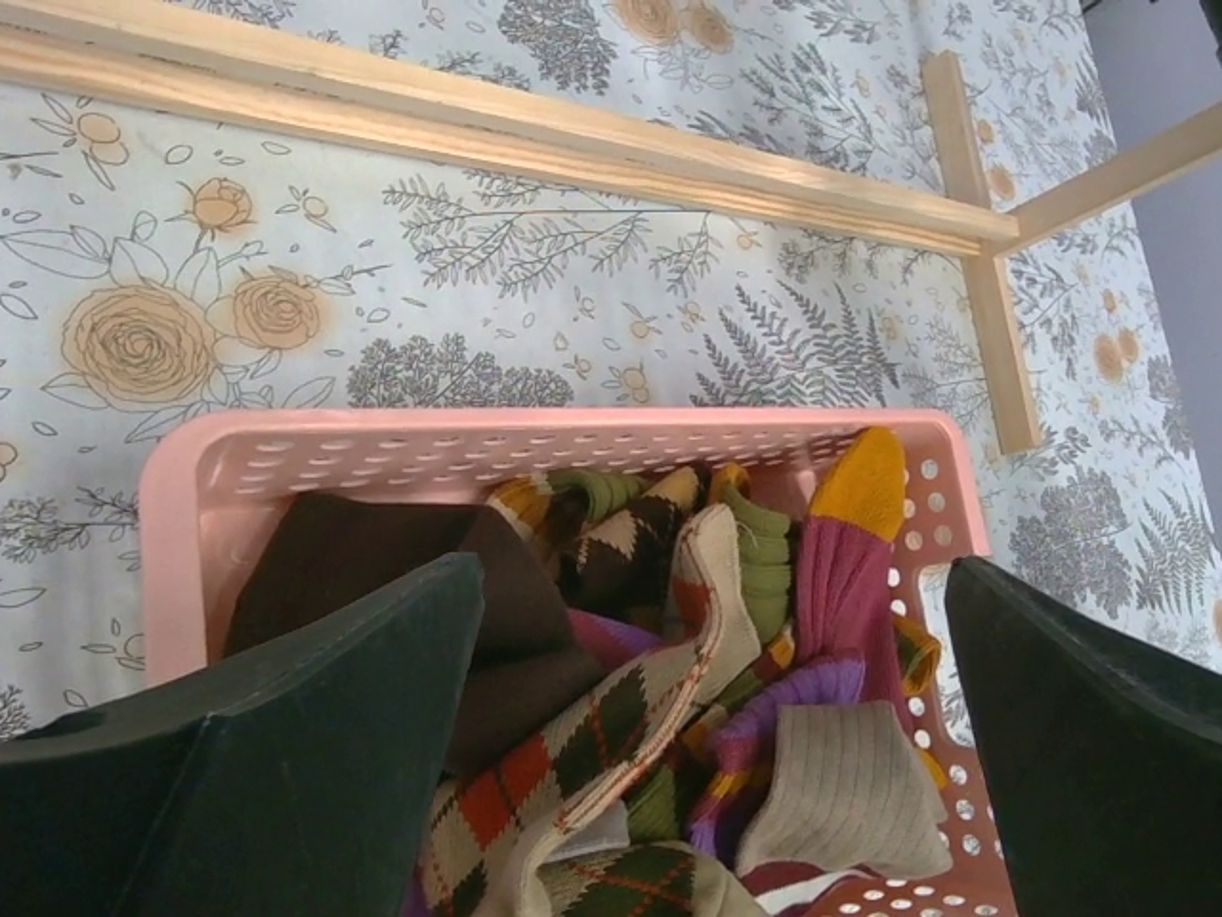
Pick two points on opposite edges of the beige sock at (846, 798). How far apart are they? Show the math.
Physical span ~ 5.5 cm
Opposite edges: (844, 869), (849, 706)
Span in the image = sqrt((849 - 844)**2 + (869 - 706)**2) = 163 px
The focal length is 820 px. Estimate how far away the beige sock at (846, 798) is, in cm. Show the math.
Distance from the camera = focal length * physical span / span in the image = 820 * 5.5 / 163 = 27.7 cm
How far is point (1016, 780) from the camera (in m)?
0.114
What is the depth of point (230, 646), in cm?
23.0
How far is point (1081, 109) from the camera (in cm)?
69.5
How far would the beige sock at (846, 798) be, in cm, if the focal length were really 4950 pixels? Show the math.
Distance from the camera = focal length * physical span / span in the image = 4950 * 5.5 / 163 = 167.0 cm
